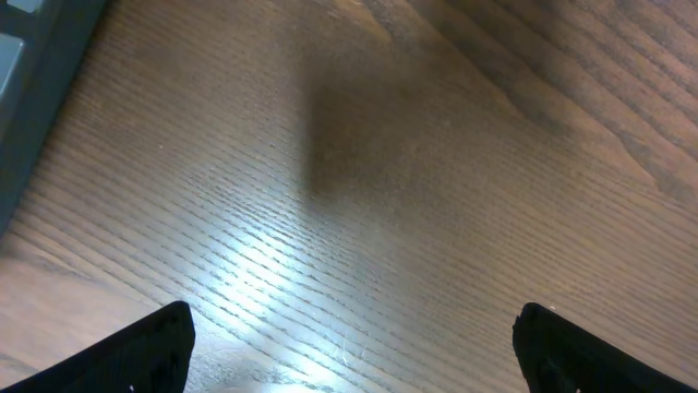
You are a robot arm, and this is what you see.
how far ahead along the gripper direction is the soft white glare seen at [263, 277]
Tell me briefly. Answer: About 8.3 centimetres along the axis.
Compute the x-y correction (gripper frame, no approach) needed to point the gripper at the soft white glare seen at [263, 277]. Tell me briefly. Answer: Move 4.7 centimetres left and 5.2 centimetres down.
